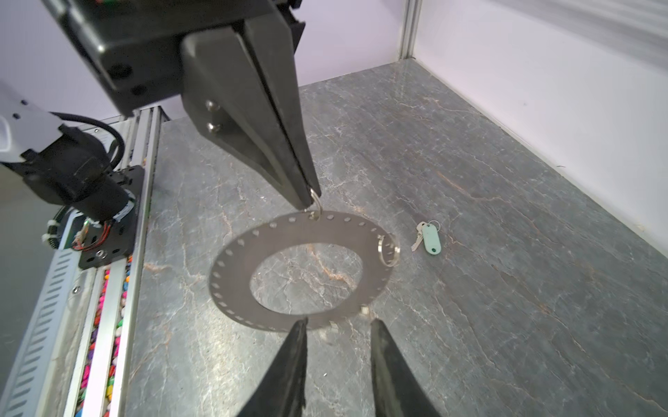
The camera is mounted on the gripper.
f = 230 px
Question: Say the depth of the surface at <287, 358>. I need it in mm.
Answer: 77 mm

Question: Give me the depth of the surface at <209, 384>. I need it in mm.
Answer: 269 mm

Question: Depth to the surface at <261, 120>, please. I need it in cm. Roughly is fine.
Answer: 10 cm

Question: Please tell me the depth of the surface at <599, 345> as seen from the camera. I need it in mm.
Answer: 268 mm

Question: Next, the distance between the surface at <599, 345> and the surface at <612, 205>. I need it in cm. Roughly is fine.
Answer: 23 cm

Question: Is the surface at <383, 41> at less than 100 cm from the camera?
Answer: yes

